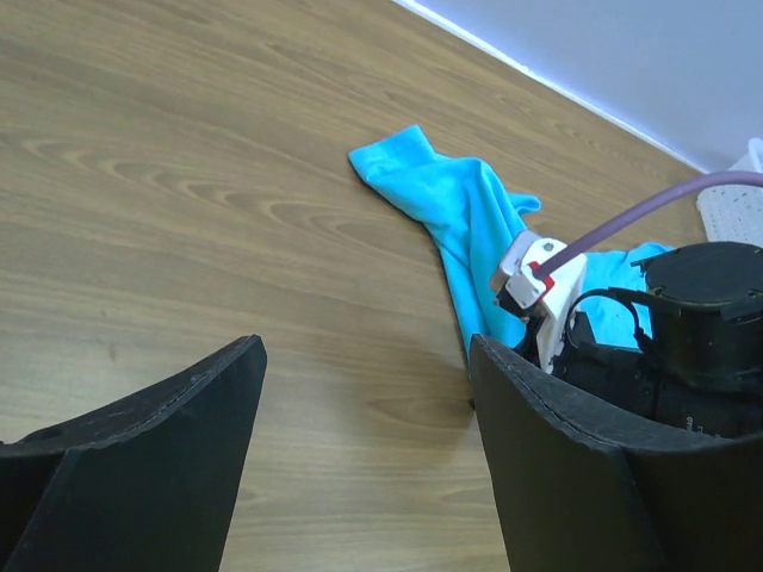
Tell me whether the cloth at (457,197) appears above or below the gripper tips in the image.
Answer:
above
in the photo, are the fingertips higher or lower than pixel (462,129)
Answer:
lower
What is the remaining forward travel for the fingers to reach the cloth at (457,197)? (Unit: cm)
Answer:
25.7 cm
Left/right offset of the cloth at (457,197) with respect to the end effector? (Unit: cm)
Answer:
7.3 cm right
